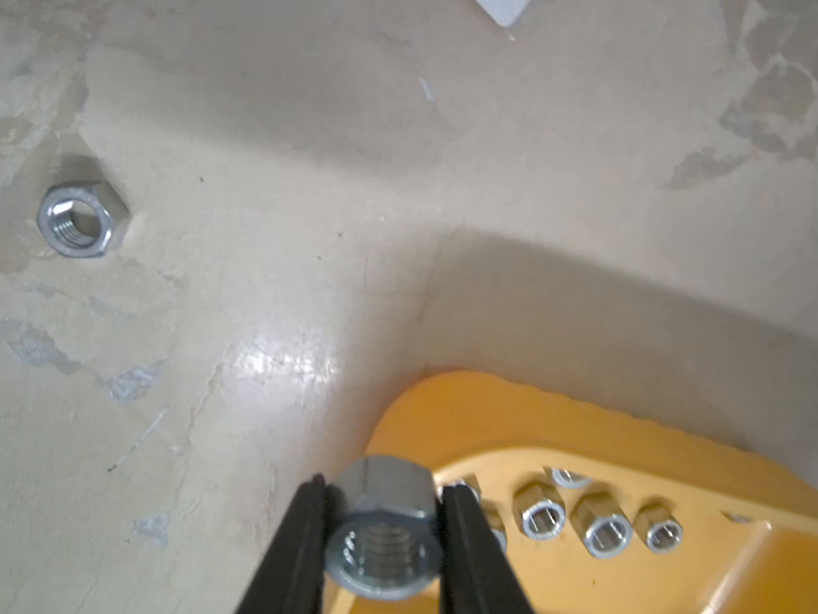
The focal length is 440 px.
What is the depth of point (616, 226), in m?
0.181
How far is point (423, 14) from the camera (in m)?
0.152
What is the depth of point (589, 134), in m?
0.170
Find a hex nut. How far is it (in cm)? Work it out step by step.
Location: (538, 503)
Edges: (526, 485), (552, 537)
Size in the image = √((552 − 526)² + (537 − 485)²) = 58 px
Real size ≈ 2.6 cm
Depth = focal length × real size ÷ size in the image = 440 × 2.6 ÷ 58 = 19.7 cm
